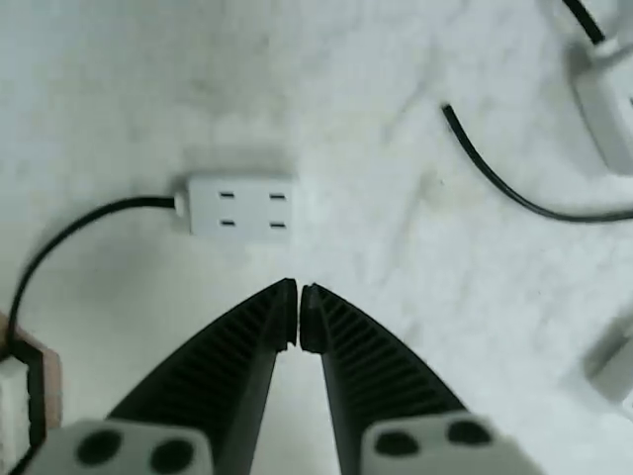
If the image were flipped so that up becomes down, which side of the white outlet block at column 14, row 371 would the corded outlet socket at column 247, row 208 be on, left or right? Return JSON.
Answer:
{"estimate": "right"}
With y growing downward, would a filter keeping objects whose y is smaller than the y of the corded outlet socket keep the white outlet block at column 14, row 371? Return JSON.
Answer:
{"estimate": "no"}
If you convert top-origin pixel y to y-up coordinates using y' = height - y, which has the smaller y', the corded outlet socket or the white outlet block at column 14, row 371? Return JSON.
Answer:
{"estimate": "the white outlet block"}
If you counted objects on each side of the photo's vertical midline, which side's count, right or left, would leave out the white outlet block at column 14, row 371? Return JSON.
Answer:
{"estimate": "right"}
